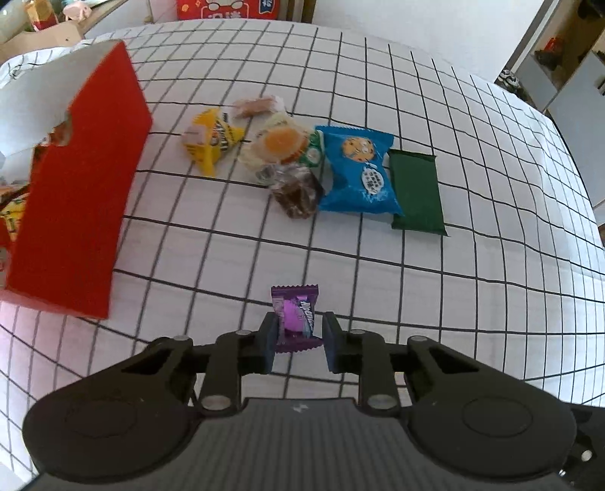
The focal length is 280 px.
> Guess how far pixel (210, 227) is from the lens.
209 millimetres
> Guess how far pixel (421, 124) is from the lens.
275 millimetres
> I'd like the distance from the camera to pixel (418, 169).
238 millimetres
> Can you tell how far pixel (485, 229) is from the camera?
234 millimetres
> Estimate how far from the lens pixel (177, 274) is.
194 millimetres
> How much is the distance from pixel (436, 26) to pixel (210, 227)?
1099 millimetres
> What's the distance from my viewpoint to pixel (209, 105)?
256 millimetres
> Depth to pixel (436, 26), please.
696 millimetres
